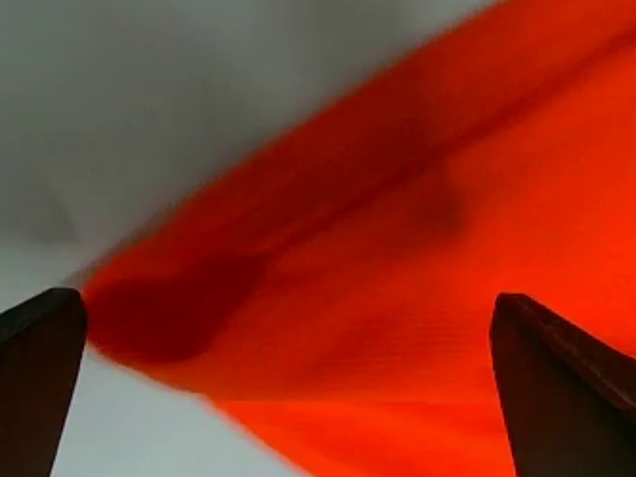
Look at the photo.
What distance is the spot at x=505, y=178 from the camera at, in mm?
152 millimetres.
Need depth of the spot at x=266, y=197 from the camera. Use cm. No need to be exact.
It's about 15 centimetres away.
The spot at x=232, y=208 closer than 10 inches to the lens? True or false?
true
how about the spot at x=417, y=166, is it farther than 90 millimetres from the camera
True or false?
true
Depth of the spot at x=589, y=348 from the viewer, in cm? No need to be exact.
It's roughly 11 centimetres from the lens.
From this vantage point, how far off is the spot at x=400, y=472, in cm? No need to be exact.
Close to 24 centimetres.
